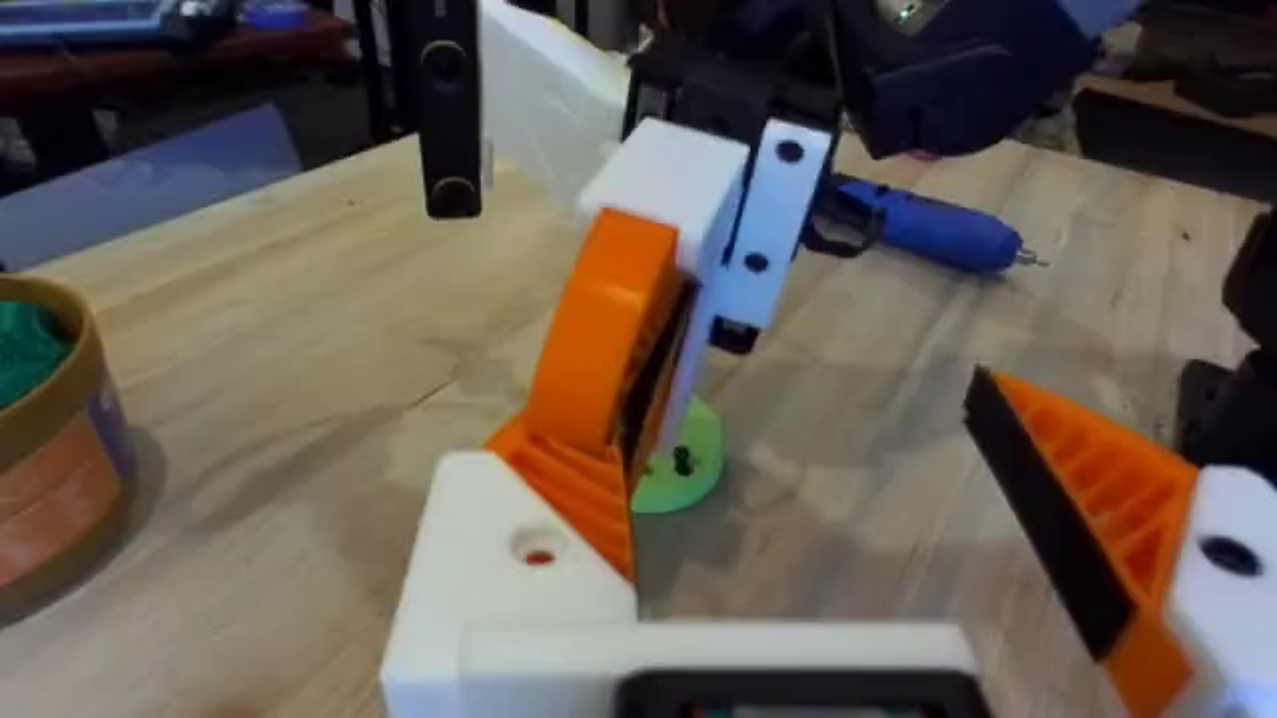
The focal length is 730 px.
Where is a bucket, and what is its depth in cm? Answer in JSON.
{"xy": [64, 429], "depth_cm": 29.0}
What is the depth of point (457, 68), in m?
0.29
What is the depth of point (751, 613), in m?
0.33
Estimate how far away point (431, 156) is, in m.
0.32
